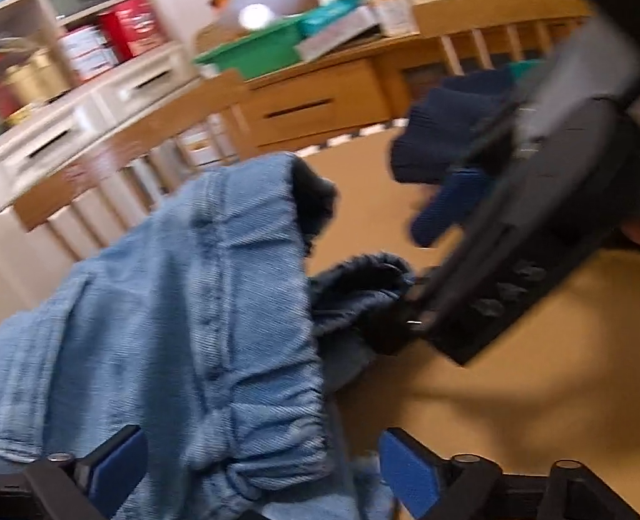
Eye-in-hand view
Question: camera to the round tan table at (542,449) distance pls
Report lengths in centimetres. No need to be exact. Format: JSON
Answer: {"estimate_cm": 17}

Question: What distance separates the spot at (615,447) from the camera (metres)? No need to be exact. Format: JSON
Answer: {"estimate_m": 0.16}

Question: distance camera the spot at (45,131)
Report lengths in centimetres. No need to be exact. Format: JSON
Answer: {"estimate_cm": 106}

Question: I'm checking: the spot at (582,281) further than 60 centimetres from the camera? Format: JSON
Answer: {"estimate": false}

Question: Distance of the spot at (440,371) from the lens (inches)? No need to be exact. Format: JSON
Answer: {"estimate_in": 9}

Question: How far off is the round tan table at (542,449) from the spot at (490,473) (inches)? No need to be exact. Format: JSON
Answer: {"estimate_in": 4}

